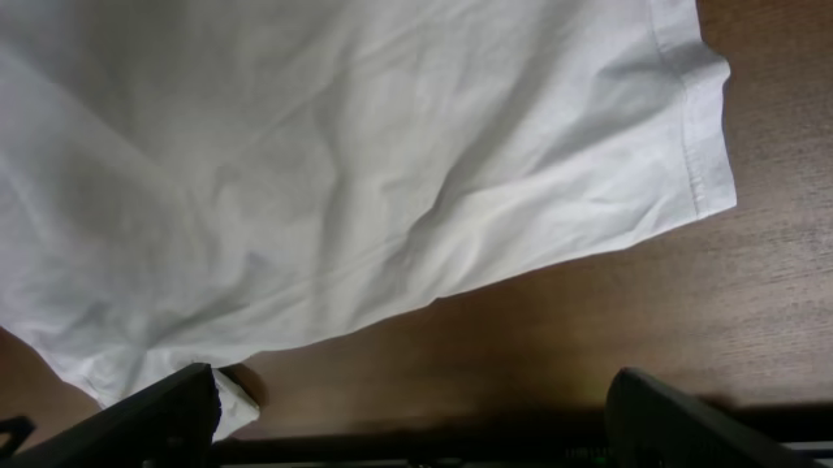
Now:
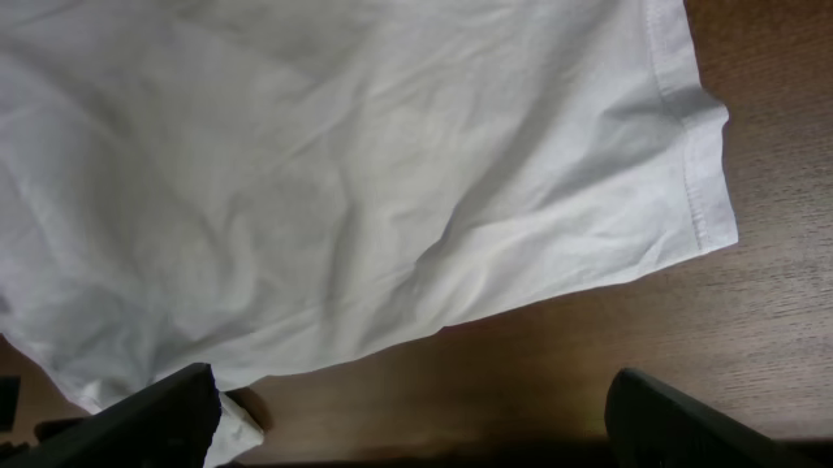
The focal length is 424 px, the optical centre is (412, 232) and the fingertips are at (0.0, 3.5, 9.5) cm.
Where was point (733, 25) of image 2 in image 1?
out of view
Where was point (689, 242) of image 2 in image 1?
[686, 206]
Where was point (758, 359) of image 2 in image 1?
[753, 324]
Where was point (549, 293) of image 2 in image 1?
[544, 261]
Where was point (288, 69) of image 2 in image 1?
[270, 31]
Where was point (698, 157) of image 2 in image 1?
[697, 117]
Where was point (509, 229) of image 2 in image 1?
[502, 195]
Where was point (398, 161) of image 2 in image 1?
[388, 128]
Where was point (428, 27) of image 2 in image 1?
out of view
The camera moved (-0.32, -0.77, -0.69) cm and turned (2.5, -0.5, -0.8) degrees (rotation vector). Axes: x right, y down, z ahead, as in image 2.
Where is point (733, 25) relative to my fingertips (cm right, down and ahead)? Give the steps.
Same point in image 1: out of view, so can't triangulate
Depth ≈ 20.5 cm
Right of the camera ≈ 15.7 cm
Down from the camera ≈ -10.2 cm
Offset = (right, down, depth) - fingertips = (15.7, -10.2, 20.5) - (0.0, 3.5, 9.5) = (15.7, -13.7, 11.0) cm
Between the fingers? no
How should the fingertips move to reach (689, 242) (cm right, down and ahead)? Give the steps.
Same point in image 1: (686, 206)
Lens distortion: small
With the camera's turn undone = (686, 206) rotated by (-2.5, 0.5, 0.8) degrees = (691, 228)
Disparity in y = 228 - 242 = -14 px
Pixels from centre = 228 - 232 = -4 px
Depth = (focal length × move down - pixels from centre × move ahead) / disparity = (424 × (-0.77) - (-4) × (-0.69)) / (-14) = (-326.48 - 2.76) / (-14) = -329.24 / (-14) = 23.5 cm
Right of the camera ≈ 15.5 cm
Down from the camera ≈ 0.5 cm
Offset = (right, down, depth) - fingertips = (15.5, 0.5, 23.5) - (0.0, 3.5, 9.5) = (15.5, -3.0, 14.0) cm
Between the fingers? no
